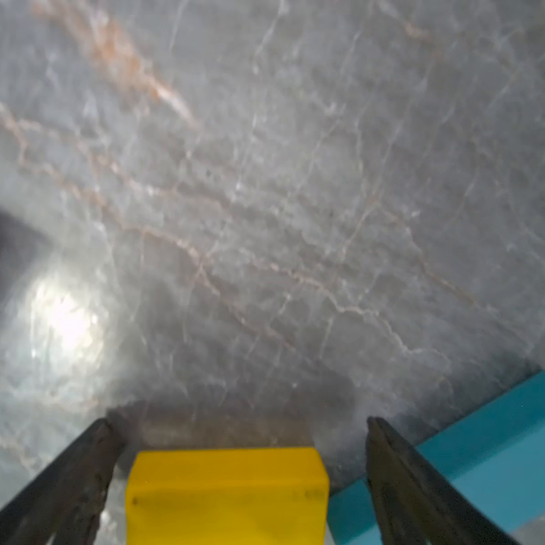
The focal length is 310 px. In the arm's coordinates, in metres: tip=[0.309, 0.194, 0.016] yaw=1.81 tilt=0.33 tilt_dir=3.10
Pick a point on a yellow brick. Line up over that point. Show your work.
Yellow brick: at (244, 496)
Where the gripper would land: (234, 432)
Error right in the image ≈ 0.002 m
Error up in the image ≈ -0.009 m
Image right, in the arm's axes = (cos(yaw), sin(yaw)) = (cos(1.81), sin(1.81)) = (-0.237, 0.972)
Image up, in the arm's axes = (-sin(yaw), cos(yaw)) = (-0.972, -0.237)
Move = error right * image right + error up * image up = 0.002 * (-0.237, 0.972) + (-0.009) * (-0.972, -0.237) = (0.008, 0.004) m
Goal = tip + move = (0.309, 0.194) + (0.008, 0.004) = (0.317, 0.198) m
Distance to move = sqrt(0.008^2 + 0.004^2) = 0.009 m
Lined up to begin with (within 0.02 m)? 0.009 < 0.02, so yes
